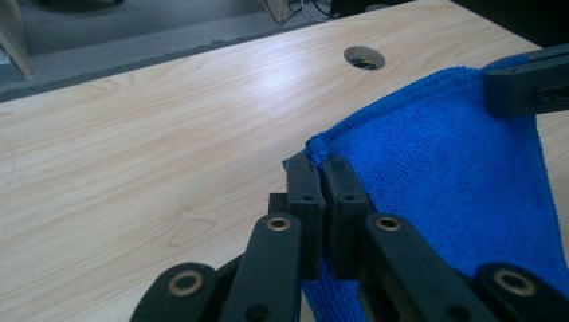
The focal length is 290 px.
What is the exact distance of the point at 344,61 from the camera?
0.328 metres

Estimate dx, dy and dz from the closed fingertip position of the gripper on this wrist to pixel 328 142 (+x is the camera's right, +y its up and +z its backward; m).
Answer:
(0.007, 0.015, 0.000)

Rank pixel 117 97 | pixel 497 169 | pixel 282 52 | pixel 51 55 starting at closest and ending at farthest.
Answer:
pixel 497 169, pixel 117 97, pixel 282 52, pixel 51 55

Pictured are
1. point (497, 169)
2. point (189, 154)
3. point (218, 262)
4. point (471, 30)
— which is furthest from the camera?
point (471, 30)

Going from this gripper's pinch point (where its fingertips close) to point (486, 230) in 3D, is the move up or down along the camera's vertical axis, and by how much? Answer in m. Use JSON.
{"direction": "down", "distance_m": 0.024}

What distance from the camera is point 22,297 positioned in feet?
0.516

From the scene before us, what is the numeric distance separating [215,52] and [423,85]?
240mm

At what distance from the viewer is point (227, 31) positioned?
4.670 ft

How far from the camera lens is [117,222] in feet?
0.615

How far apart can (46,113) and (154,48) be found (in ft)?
3.911

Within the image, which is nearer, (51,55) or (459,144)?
(459,144)

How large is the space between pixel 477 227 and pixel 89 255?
0.690 feet

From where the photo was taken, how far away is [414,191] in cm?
12.1

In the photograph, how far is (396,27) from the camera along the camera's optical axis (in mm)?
389

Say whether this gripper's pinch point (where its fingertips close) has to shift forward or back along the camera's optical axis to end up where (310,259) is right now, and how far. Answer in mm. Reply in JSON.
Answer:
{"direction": "back", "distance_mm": 34}

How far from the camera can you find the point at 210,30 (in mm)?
1413

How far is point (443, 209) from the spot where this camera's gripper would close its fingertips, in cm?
6.2

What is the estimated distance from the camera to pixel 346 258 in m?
0.077

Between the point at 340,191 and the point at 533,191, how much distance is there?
0.121m

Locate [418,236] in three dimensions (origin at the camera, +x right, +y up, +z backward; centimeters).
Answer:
(2.9, -1.7, -6.4)

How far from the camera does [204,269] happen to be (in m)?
0.061

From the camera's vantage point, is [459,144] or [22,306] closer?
[459,144]

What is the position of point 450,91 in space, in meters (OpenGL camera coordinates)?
(0.077, 0.032, -0.136)

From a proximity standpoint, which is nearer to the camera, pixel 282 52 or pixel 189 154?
pixel 189 154

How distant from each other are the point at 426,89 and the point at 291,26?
153.8cm

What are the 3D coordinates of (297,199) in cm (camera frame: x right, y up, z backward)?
(0.3, -1.1, -8.1)

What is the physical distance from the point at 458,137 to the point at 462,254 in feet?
0.170
